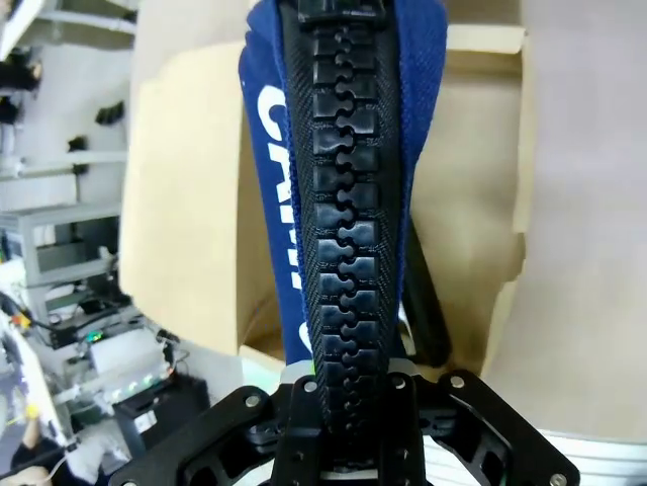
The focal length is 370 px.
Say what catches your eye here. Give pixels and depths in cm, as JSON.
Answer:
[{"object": "navy pencil case", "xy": [344, 152], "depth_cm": 7.3}]

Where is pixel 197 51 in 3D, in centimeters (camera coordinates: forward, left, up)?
(24.6, 9.7, 15.4)

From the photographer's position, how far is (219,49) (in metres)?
0.235

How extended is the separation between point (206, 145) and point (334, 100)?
0.213 metres

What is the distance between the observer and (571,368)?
23.0 cm

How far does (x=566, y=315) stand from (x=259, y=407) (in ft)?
0.762

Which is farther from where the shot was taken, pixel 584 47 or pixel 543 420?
pixel 543 420

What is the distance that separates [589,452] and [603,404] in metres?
0.052

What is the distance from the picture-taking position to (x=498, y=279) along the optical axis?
0.251m

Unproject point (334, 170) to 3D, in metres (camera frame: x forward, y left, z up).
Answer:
(0.075, -0.002, 0.016)

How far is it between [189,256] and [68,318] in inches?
70.26

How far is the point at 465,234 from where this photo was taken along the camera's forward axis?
0.257 m

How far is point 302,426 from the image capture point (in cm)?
10.1

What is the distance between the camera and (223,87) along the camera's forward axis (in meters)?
0.239

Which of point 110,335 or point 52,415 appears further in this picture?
point 110,335

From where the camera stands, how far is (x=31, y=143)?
265.9 centimetres

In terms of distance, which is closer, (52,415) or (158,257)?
(158,257)

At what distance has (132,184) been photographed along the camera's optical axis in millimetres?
329
